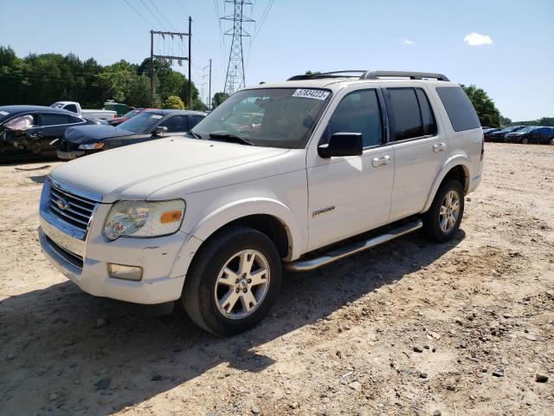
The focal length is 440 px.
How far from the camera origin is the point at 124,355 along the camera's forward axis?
3.20m

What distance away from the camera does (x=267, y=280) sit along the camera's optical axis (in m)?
3.55

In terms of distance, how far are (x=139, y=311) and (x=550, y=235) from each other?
5.61 meters

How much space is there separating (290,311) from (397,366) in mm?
1105

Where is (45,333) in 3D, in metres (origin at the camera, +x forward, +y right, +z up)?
(3.45, -1.80, -0.97)

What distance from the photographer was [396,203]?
15.2 ft

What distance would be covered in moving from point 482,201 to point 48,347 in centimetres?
748

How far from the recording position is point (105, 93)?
7988 centimetres

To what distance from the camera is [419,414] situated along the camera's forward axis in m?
2.62

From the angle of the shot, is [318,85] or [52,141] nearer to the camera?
[318,85]

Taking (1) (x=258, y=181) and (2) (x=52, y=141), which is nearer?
(1) (x=258, y=181)

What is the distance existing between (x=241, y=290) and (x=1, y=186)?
24.5 ft

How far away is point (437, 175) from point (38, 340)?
430 centimetres

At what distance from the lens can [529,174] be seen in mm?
12203

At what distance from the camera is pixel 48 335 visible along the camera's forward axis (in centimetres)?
342

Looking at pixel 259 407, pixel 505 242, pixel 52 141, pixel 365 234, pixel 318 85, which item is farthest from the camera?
pixel 52 141

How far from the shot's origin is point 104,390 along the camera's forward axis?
9.21ft

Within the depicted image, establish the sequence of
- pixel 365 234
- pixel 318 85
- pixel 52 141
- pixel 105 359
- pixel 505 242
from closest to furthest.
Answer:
pixel 105 359 < pixel 318 85 < pixel 365 234 < pixel 505 242 < pixel 52 141

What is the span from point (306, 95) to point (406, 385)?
2.57 metres

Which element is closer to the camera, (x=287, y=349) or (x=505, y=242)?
(x=287, y=349)

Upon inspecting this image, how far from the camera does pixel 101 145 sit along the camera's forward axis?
30.6ft

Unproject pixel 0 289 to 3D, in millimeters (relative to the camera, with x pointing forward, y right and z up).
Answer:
(4215, -2623, -768)

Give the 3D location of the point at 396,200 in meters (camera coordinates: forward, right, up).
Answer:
(4.62, 1.25, 0.08)
